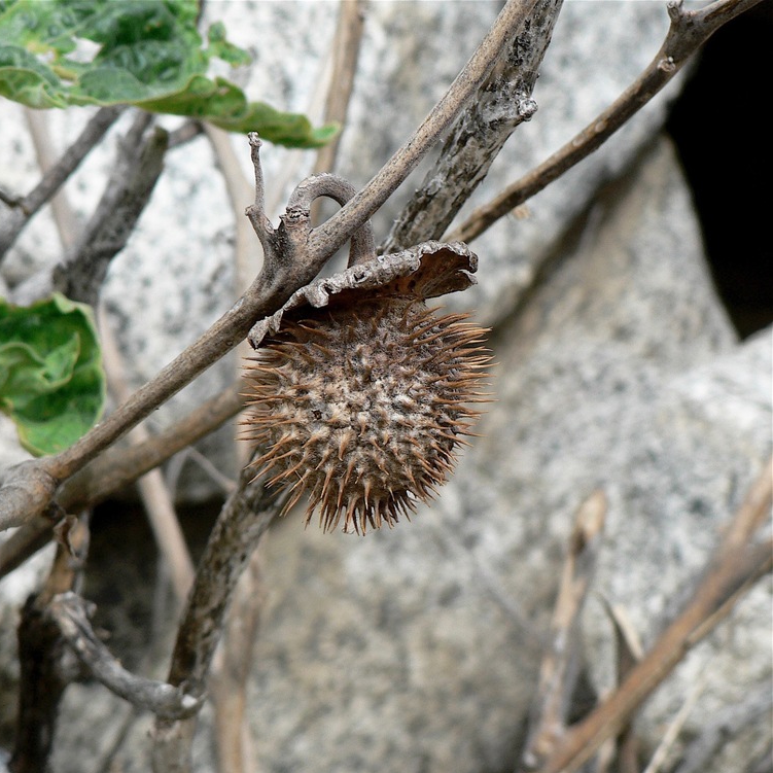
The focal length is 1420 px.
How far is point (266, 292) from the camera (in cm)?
18.3
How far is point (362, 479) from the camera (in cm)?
19.3
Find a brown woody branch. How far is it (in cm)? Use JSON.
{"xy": [112, 668], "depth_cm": 22.5}
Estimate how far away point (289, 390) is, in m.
0.19
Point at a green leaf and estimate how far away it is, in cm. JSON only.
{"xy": [22, 366], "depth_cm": 23.8}
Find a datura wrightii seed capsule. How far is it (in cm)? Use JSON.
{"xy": [366, 388], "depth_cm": 19.1}
